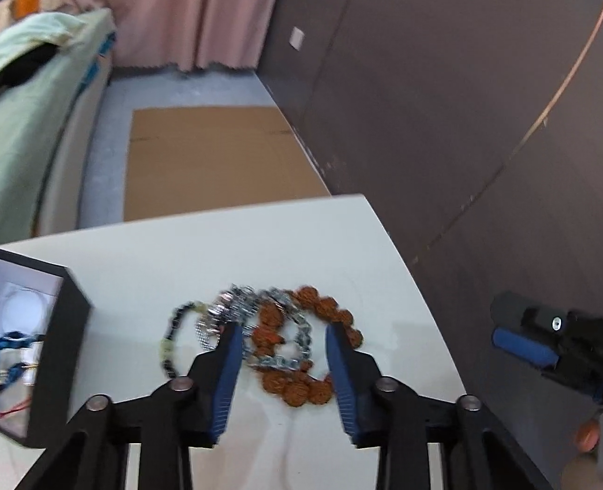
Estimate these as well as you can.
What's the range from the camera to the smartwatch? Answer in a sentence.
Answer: I don't see a smartwatch.
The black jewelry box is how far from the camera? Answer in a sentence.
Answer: The camera is separated from the black jewelry box by 0.12 meters.
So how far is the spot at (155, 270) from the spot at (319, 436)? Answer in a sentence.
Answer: The segment joining the spot at (155, 270) and the spot at (319, 436) has a length of 0.18 meters.
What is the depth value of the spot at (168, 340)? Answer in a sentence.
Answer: The image puts the spot at (168, 340) at a depth of 0.18 meters.
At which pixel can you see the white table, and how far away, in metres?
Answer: (382, 257), 0.28 meters
